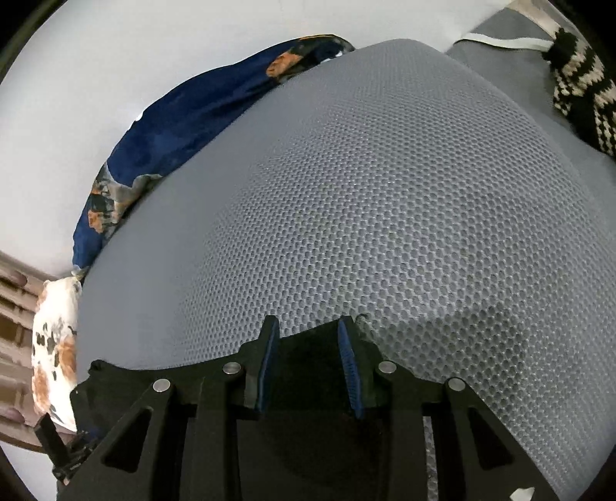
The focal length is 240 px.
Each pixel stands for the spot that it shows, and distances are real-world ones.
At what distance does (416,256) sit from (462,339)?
55 mm

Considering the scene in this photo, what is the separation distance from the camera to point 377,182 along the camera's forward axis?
6.06 inches

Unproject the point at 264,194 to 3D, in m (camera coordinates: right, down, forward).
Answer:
(-0.038, -0.060, 0.205)

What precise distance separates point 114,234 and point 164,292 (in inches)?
16.09

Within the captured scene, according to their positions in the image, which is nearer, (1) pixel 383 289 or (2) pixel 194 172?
(1) pixel 383 289

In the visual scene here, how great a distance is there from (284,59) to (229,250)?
288 millimetres

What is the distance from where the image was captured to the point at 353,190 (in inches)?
6.34

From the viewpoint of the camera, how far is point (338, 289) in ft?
0.47

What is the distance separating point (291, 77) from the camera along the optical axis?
0.27 m

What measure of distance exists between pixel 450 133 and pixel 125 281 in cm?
47.8

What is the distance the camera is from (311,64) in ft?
0.85

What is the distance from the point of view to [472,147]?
126mm

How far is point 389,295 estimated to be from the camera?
128mm

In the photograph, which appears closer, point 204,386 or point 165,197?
point 204,386

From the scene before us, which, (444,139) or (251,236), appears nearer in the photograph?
(444,139)

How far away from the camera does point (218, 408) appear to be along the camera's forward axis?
6.0 centimetres

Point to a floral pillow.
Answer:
[53,347]

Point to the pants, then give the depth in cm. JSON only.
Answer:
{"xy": [308, 358], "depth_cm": 13.3}

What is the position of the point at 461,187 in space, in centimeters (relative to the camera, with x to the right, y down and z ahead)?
(9.9, -4.8, 12.4)
